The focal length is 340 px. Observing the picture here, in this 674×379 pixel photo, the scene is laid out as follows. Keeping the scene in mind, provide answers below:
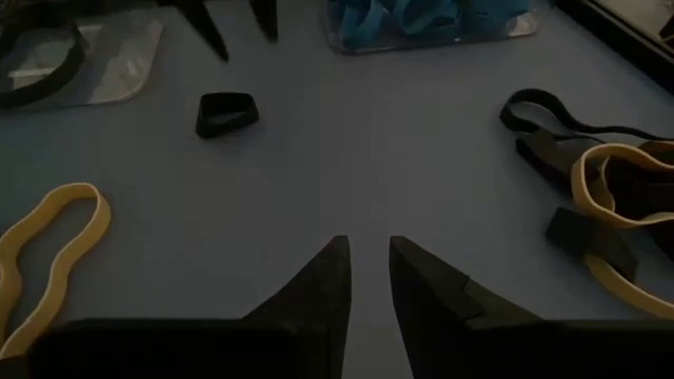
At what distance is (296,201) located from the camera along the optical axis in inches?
9.26

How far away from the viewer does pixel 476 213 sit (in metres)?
0.229

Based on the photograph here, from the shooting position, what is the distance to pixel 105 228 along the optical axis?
22.0cm

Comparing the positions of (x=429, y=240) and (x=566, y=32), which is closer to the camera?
(x=429, y=240)

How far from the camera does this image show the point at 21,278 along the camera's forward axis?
20.2 centimetres

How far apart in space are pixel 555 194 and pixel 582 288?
0.068 m

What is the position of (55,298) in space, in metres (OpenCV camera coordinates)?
(-0.157, 0.059, 0.187)

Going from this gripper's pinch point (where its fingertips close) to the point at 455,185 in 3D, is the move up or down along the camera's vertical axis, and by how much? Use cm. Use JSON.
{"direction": "up", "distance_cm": 2.3}

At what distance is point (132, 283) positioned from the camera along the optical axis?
201 mm

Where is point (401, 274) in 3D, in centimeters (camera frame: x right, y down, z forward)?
(1.6, 2.1, 8.8)

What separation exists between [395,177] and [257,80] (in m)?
0.163

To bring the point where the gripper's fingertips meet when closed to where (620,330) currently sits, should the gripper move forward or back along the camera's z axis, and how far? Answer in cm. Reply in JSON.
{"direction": "back", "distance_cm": 7.4}

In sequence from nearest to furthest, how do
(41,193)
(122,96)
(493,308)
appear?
(493,308) → (41,193) → (122,96)

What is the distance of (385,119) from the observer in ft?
0.931

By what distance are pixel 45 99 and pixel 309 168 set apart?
251 mm

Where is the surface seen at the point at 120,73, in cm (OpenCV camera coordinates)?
(-20.7, -11.2, 32.1)

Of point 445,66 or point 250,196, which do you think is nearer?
point 250,196

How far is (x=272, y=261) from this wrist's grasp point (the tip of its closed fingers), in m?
0.115

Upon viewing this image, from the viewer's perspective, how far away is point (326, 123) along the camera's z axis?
28.0 centimetres

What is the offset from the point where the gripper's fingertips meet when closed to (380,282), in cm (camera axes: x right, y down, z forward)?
(1.3, 3.5, 9.2)

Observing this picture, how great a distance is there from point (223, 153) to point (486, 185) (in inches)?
7.67

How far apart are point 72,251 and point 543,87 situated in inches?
15.06

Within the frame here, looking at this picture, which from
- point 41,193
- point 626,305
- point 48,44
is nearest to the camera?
point 626,305

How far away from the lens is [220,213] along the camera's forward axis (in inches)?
9.06

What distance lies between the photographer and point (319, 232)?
22.2 cm

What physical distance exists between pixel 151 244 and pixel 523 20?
0.418 m

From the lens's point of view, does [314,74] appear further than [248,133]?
Yes
